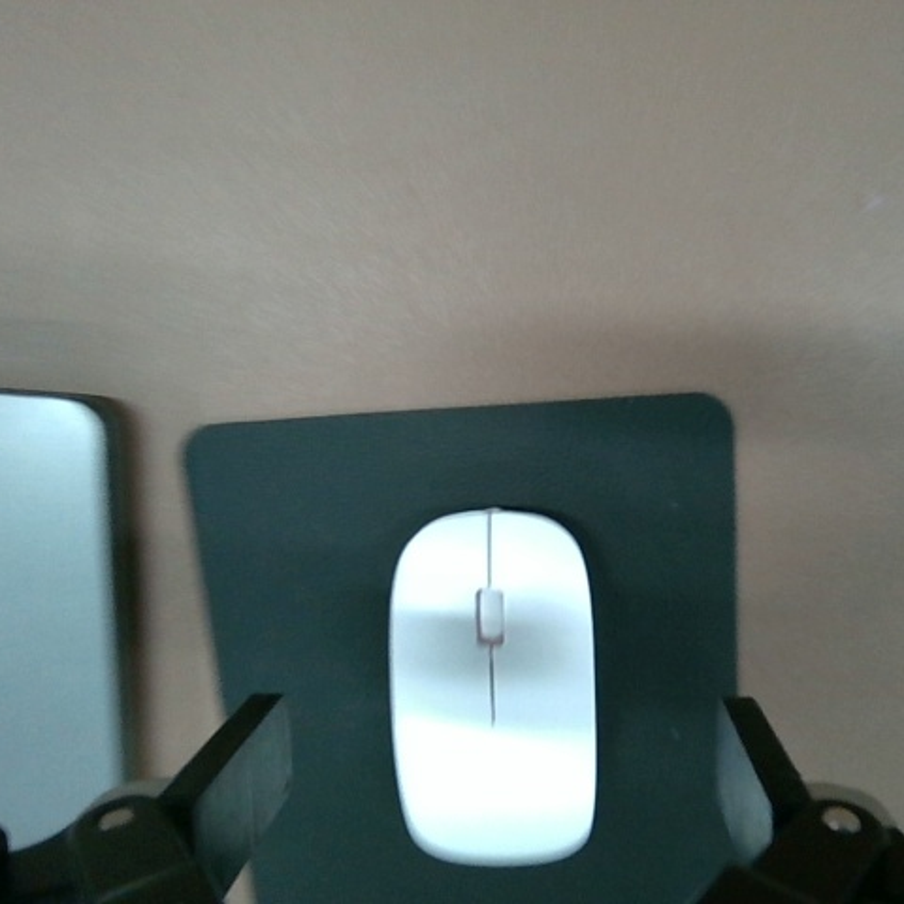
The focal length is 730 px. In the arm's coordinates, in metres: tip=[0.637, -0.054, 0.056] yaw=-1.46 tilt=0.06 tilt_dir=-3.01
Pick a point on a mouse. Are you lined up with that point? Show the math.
Mouse: at (490, 622)
Going straight down, the gripper lands at: (509, 676)
Offset right in the picture ~ -0.004 m
Offset up in the picture ~ 0.016 m
Picture right, in the arm's axes = (cos(yaw), sin(yaw)) = (cos(-1.46), sin(-1.46)) = (0.111, -0.994)
Picture up, in the arm's axes = (-sin(yaw), cos(yaw)) = (0.994, 0.111)
Move = offset right * picture right + offset up * picture up = -0.004 * (0.111, -0.994) + 0.016 * (0.994, 0.111) = (0.015, 0.006) m
Goal = tip + move = (0.637, -0.054) + (0.015, 0.006) = (0.652, -0.048) m
Distance to move = sqrt(0.015**2 + 0.006**2) = 0.016 m
Lined up (within 0.02 m)? 0.016 < 0.02, so yes
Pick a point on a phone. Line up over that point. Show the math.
Phone: at (34, 526)
Going straight down, the gripper lands at: (509, 676)
Offset right in the picture ~ -0.130 m
Offset up in the picture ~ 0.041 m
Picture right, in the arm's axes = (cos(yaw), sin(yaw)) = (cos(-1.46), sin(-1.46)) = (0.111, -0.994)
Picture up, in the arm's axes = (-sin(yaw), cos(yaw)) = (0.994, 0.111)
Move = offset right * picture right + offset up * picture up = -0.130 * (0.111, -0.994) + 0.041 * (0.994, 0.111) = (0.026, 0.134) m
Goal = tip + move = (0.637, -0.054) + (0.026, 0.134) = (0.663, 0.080) m
Distance to move = sqrt(0.026**2 + 0.134**2) = 0.136 m
Lined up before moving (within 0.02 m)? 0.136 >= 0.02, so no
